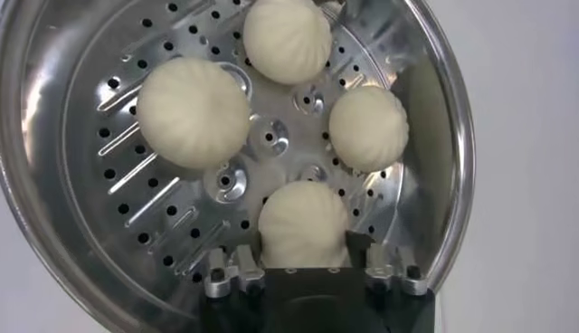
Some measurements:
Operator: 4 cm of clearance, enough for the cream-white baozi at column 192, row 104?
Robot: No
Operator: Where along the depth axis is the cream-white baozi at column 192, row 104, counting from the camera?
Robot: 17.6 cm
